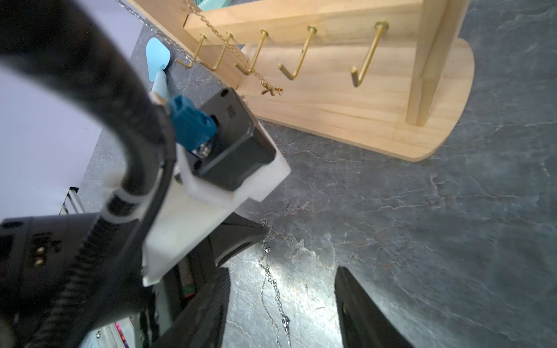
Q1. What advance is still needed to bring the fingertips level with the free gold hook @ 312,29? Report lengths in centimeters. Round it.
A1. 7

Q2. how far left-right is the free gold hook @ 312,29 relative to the hand
Report lengths in centimeters. Round it. Use signs: + is right.
A2. 2

Q3. Tell me the up/down offset of the free gold hook @ 312,29 relative to the end effector's line of sight in the wrist image. Report lengths in centimeters. Round it. Use signs: + is down.
A3. -11

